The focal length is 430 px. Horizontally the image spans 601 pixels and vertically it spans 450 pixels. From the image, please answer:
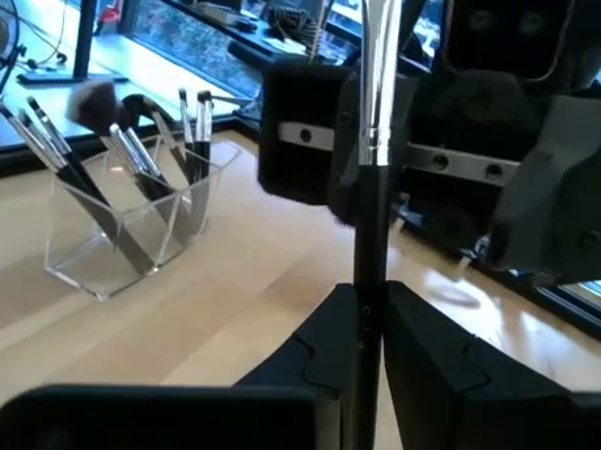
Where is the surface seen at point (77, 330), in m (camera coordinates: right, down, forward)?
(-0.145, 0.069, 0.281)

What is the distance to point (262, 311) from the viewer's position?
358 millimetres

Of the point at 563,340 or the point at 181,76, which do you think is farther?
the point at 181,76

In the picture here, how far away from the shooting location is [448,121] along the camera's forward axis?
16.6 centimetres

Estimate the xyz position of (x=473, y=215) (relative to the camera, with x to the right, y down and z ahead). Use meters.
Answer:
(0.071, -0.004, 0.172)

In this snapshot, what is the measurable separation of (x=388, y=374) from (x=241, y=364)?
0.765 ft

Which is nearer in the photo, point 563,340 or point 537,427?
point 537,427

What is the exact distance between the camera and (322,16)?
8.129 ft

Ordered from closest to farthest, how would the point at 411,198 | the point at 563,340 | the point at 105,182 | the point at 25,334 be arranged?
the point at 411,198 < the point at 25,334 < the point at 105,182 < the point at 563,340

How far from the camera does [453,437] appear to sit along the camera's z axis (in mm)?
57

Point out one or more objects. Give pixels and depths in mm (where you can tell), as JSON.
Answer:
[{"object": "clear plastic organizer", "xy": [131, 211]}, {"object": "single makeup brush", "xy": [369, 183], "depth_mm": 95}]

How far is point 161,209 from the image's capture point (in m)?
0.33

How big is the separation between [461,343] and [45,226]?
363 millimetres

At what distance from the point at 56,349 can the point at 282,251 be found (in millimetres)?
229

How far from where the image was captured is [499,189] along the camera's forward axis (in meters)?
0.16

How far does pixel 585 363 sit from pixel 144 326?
494 millimetres

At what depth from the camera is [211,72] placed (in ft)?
11.38

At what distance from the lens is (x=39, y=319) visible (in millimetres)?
276
